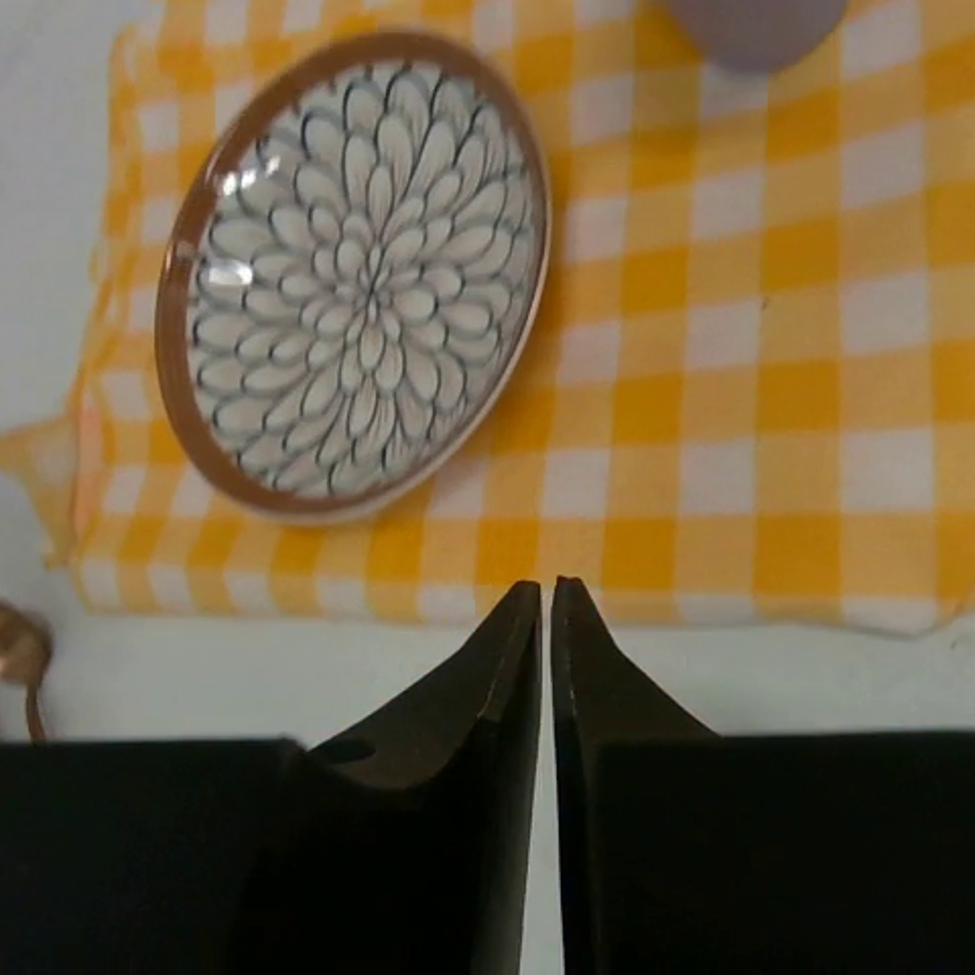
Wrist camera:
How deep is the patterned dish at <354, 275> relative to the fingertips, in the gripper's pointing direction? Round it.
22 centimetres
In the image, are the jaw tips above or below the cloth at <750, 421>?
Below
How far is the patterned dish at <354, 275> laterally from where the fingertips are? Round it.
Left: 9 centimetres
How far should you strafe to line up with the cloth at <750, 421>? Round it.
Right: 6 centimetres
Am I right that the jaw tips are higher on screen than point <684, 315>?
No
